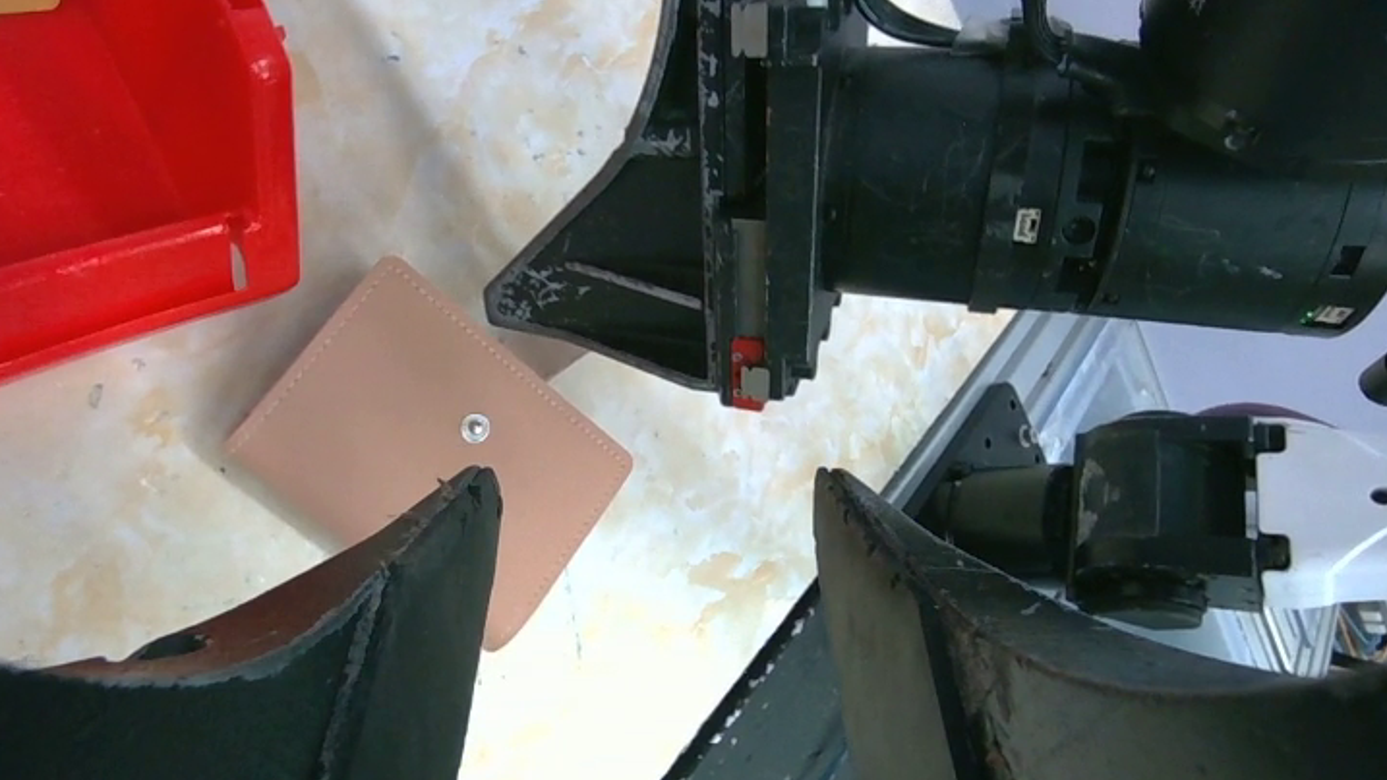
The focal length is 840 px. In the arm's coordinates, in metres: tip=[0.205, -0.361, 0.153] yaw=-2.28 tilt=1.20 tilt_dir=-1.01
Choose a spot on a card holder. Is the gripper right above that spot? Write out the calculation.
Card holder: at (403, 403)
Where the gripper would land: (377, 524)
Gap right in the image ≈ -0.001 m
Gap up in the image ≈ 0.036 m
Image right, in the arm's axes = (cos(yaw), sin(yaw)) = (cos(-2.28), sin(-2.28)) = (-0.651, -0.759)
Image up, in the arm's axes = (-sin(yaw), cos(yaw)) = (0.759, -0.651)
Move = gap right × image right + gap up × image up = -0.001 × (-0.651, -0.759) + 0.036 × (0.759, -0.651) = (0.028, -0.023) m
Target = tip + move = (0.205, -0.361) + (0.028, -0.023) = (0.233, -0.384) m
Length of the move = √(0.028² + (-0.023)²) = 0.036 m
Lined up (within 0.02 m)? 0.036 ≥ 0.02, so no
